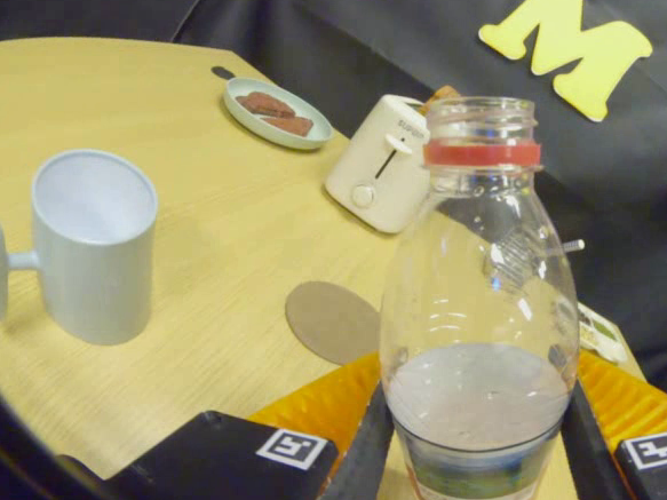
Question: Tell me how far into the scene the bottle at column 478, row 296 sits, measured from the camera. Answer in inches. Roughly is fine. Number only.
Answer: 3

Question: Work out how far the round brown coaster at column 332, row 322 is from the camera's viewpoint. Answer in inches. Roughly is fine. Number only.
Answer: 11

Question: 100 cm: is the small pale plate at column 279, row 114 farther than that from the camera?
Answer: no

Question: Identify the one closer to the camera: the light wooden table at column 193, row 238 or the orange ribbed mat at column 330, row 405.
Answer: orange ribbed mat

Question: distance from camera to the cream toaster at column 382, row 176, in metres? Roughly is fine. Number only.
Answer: 0.41

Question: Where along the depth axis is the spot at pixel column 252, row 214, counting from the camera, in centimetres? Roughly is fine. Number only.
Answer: 37

